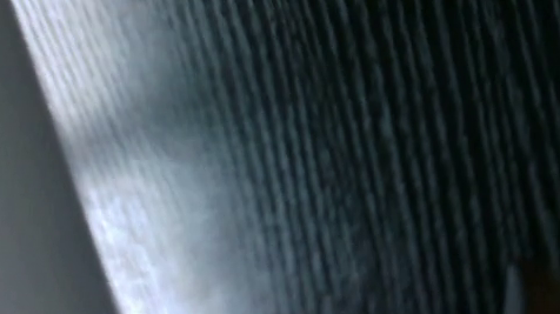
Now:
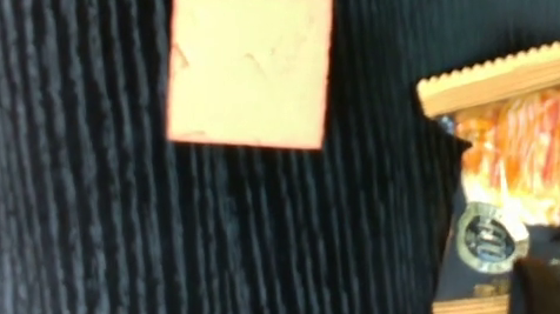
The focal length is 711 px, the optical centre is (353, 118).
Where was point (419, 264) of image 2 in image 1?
out of view
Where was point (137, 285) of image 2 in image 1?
[413, 94]
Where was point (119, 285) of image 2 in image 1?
[397, 95]
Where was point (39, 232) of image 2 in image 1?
[321, 52]
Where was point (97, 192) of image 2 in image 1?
[366, 9]
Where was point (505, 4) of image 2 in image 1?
out of view
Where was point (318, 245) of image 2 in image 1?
out of view
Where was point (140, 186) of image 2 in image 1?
out of view
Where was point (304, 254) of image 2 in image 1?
out of view
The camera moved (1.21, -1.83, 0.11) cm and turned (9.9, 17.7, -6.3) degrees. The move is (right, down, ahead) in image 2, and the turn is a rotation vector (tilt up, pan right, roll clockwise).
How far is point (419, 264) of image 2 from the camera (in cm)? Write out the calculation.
In image 1: out of view, so can't triangulate
Estimated depth ≈ 20.4 cm
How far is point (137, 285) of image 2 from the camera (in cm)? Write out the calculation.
In image 1: (413, 94)
Lens distortion: small
Corrected for the turn = (413, 94) rotated by (-9.9, -17.7, 6.3) degrees = (185, 214)
Disparity in y = 214 - 285 = -71 px
Pixels from centre = 214 - 118 = 96 px
Depth = (focal length * move down - pixels from centre * move ahead) / disparity = (711 * (-1.83) - 96 * 0.11) / (-71) = (-1301.13 - 10.56) / (-71) = -1311.69 / (-71) = 18.5 cm
